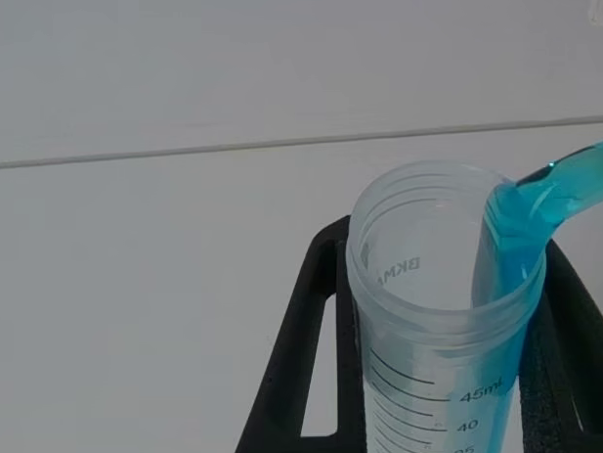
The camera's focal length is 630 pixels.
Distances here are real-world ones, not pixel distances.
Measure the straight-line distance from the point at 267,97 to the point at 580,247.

approximately 213 millimeters

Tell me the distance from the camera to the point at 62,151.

approximately 423 millimeters

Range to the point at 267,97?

approximately 413 millimeters

